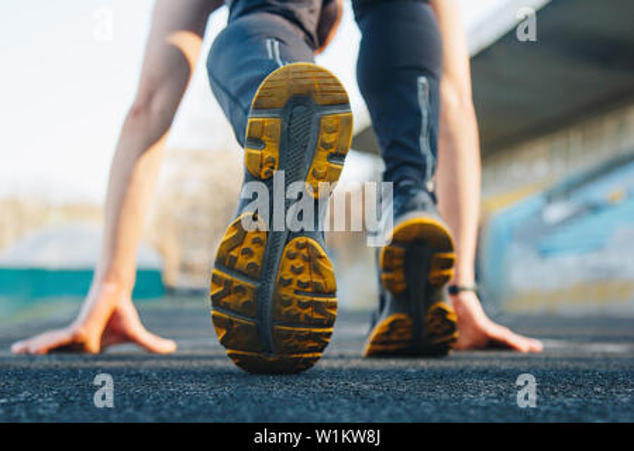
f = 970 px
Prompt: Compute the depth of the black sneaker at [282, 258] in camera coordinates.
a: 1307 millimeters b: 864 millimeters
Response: b

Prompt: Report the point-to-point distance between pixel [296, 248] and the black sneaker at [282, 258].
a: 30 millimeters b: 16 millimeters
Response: b

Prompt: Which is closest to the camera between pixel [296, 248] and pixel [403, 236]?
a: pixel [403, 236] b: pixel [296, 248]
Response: b

